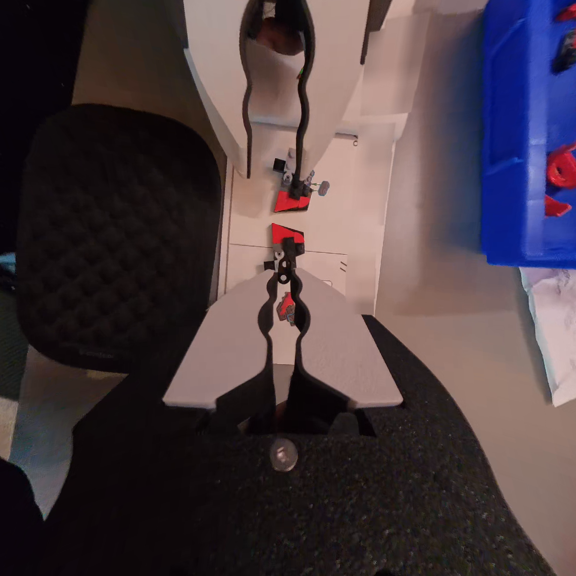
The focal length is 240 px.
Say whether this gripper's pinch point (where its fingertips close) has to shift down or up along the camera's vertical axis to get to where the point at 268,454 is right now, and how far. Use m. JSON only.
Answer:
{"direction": "down", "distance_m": 0.044}

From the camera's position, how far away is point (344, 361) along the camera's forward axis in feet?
0.243

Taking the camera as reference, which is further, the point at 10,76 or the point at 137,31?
the point at 137,31

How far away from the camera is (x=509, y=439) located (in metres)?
0.214

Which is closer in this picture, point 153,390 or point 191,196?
point 153,390

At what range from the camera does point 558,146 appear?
192 mm

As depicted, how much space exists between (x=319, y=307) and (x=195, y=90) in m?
0.190

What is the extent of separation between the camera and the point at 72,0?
162 millimetres

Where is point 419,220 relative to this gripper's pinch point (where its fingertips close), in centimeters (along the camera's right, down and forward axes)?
(10.7, -4.4, 5.0)

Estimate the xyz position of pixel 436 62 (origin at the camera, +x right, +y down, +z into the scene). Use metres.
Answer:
(0.113, -0.172, 0.184)

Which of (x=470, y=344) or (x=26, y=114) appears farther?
(x=470, y=344)

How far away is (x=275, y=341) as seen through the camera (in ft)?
0.637

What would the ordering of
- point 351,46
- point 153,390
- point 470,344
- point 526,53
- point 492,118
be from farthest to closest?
point 470,344 > point 492,118 > point 526,53 > point 351,46 > point 153,390

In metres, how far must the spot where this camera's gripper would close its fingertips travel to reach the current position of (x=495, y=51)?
0.195

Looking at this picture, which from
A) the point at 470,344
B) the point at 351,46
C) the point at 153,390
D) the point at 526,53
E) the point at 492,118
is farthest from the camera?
the point at 470,344

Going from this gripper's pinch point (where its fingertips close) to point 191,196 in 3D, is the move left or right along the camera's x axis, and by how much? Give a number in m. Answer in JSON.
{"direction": "left", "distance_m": 0.065}

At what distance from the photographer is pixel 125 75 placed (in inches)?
6.80

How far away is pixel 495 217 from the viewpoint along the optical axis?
16.4 centimetres

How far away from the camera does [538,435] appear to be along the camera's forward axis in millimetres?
215

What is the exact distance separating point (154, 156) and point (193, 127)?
39 mm

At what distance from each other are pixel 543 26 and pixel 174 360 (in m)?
0.254

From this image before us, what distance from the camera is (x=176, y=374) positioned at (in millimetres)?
70

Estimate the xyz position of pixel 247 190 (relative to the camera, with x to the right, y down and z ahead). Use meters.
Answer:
(-0.030, -0.074, 0.183)

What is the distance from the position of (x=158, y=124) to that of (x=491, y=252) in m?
0.243

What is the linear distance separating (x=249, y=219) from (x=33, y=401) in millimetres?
219

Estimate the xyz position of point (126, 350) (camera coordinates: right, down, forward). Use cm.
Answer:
(-11.3, 4.4, 17.0)

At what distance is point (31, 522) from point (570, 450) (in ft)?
1.355
